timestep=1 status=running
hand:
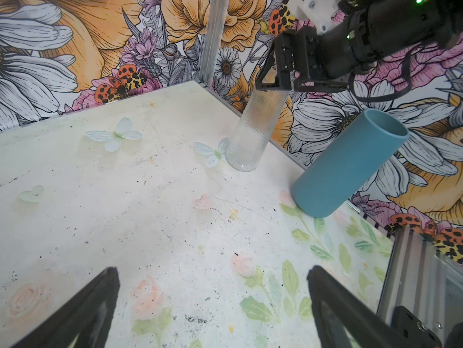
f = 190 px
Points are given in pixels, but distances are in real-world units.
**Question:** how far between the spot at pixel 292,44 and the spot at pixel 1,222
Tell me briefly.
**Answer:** roughly 0.493 m

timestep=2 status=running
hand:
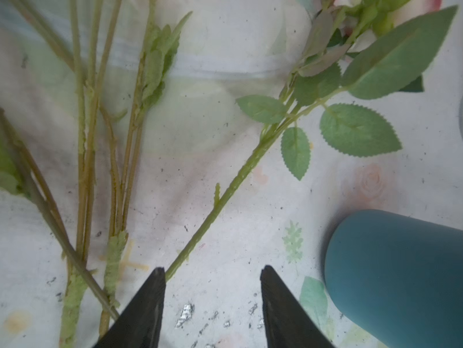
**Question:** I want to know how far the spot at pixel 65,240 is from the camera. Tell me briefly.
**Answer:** I'd say 0.102 m.

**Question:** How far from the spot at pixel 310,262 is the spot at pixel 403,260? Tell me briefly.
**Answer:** About 0.068 m.

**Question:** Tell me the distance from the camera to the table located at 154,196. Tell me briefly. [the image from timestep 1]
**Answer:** Approximately 0.372 m.

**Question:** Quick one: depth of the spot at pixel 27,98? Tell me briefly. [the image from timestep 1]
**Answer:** Somewhere near 0.372 m.

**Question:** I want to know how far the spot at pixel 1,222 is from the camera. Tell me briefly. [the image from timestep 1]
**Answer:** 0.271 m or so.

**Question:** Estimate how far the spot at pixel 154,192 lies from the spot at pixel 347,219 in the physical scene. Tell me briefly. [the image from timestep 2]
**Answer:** Roughly 0.175 m in a straight line.

